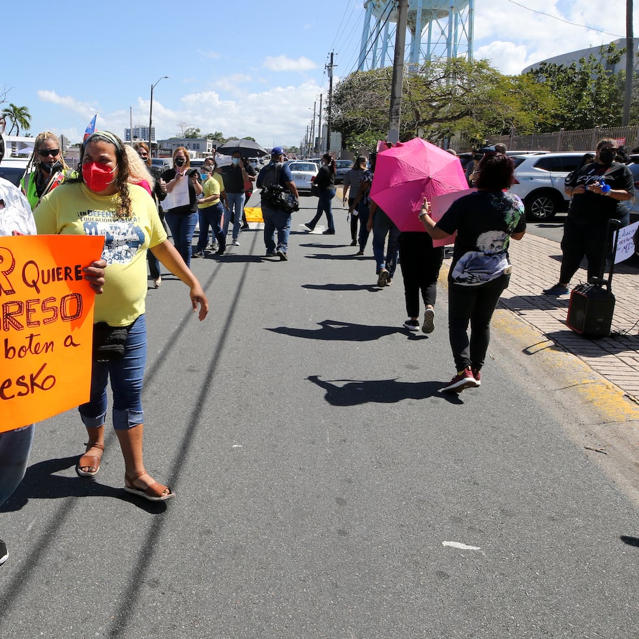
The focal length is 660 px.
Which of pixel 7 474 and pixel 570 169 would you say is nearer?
pixel 7 474

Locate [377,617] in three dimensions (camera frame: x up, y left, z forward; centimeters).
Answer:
(-117, -23, 261)

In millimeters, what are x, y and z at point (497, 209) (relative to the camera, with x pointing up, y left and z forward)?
(802, -1301, 4844)

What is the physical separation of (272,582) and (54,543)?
3.40 ft

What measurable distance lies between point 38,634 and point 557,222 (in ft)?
57.1

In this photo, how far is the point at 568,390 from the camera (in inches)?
211

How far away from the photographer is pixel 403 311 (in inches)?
315

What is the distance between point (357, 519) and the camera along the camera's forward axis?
3.32 meters

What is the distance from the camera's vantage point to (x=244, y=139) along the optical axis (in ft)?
120

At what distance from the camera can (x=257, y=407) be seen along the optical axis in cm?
476

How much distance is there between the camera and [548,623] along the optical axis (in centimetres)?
261

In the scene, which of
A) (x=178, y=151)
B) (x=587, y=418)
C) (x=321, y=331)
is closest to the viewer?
(x=587, y=418)

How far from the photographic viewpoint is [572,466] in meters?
4.02

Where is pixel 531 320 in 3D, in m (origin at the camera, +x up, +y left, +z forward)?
(-0.01, -2.40, 7.54)

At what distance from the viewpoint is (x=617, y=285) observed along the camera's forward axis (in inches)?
375

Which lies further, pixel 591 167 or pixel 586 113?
pixel 586 113

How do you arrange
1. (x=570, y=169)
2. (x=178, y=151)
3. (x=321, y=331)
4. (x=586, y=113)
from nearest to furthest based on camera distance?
(x=321, y=331) → (x=178, y=151) → (x=570, y=169) → (x=586, y=113)

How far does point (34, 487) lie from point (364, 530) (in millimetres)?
1768

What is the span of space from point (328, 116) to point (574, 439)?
54722mm

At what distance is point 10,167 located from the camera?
10.9m

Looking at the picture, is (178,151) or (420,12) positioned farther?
(420,12)

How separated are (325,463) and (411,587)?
1214 mm

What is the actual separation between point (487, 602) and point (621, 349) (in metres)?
4.40
